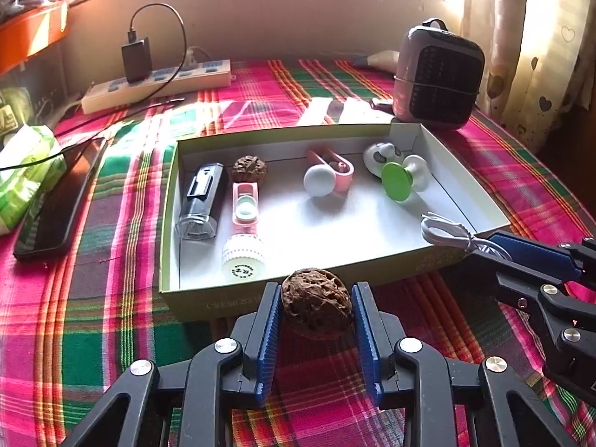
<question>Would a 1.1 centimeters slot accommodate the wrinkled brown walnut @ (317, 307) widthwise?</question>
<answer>no</answer>
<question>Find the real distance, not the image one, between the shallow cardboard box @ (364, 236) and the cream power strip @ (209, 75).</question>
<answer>approximately 33.2 centimeters</answer>
